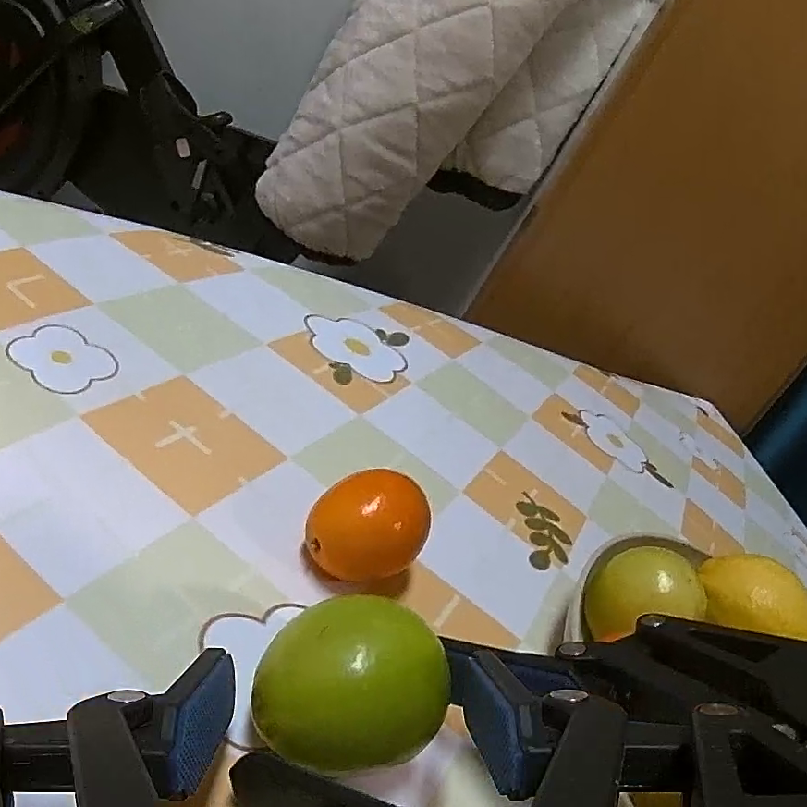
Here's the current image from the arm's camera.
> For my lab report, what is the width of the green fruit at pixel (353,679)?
About 1.8 inches across.
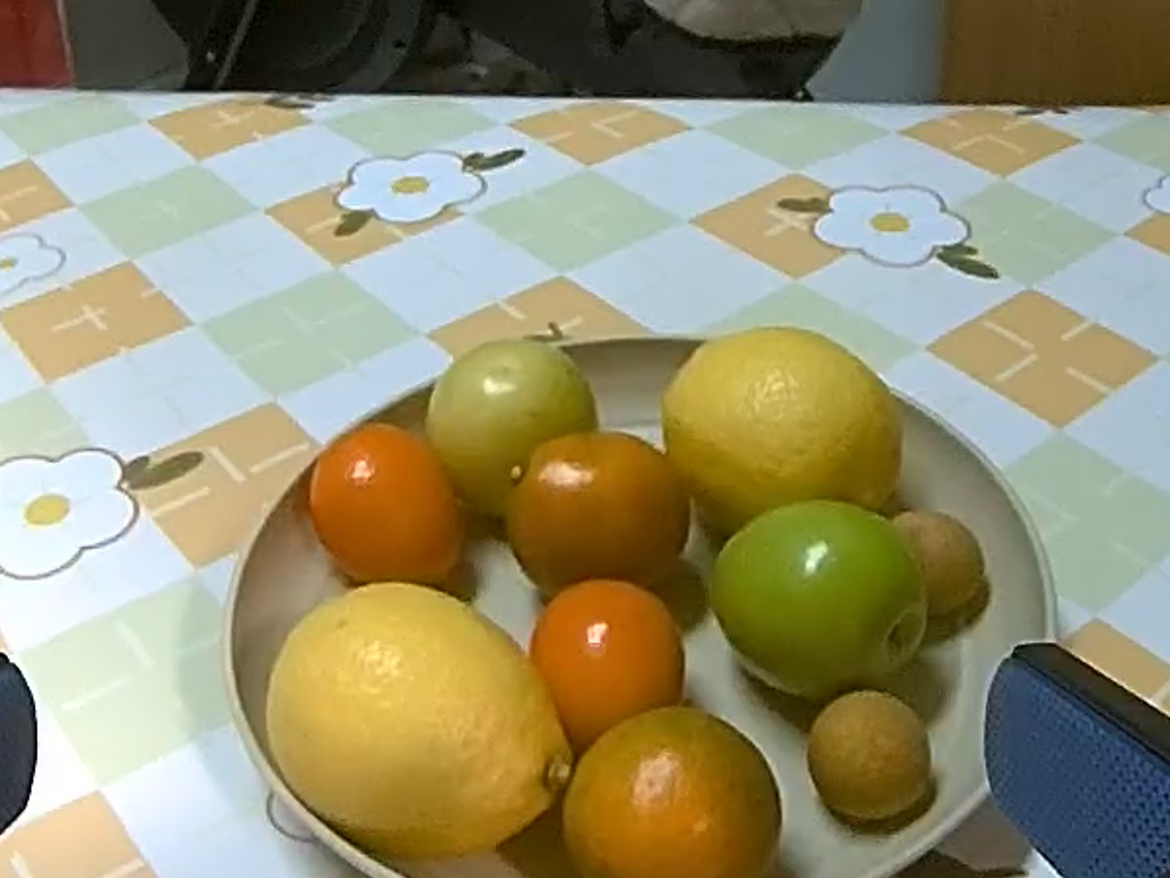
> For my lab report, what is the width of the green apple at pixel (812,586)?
About 1.8 inches across.
